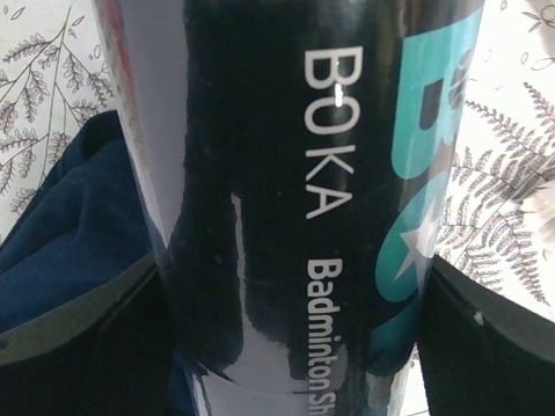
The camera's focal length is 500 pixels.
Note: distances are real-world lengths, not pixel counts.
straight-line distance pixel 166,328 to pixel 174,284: 2.3 centimeters
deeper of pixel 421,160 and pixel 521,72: pixel 521,72
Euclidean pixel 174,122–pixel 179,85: 0.7 centimeters
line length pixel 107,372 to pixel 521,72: 20.2 centimeters
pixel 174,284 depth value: 10.3 centimeters
